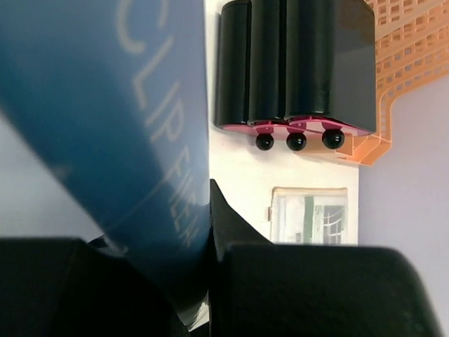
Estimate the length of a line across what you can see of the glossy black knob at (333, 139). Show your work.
Real span ~ 2.9 cm
Edge pixels: (322, 139), (343, 139)
Apparent span = 343 - 322 = 21 px
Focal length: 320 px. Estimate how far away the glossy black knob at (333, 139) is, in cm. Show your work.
Depth = focal length * real span / apparent span = 320 * 2.9 / 21 = 44.2 cm
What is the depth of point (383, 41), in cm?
62.9
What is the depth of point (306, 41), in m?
0.379
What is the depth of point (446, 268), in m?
0.745
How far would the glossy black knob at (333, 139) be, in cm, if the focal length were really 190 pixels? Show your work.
Depth = focal length * real span / apparent span = 190 * 2.9 / 21 = 26.2 cm
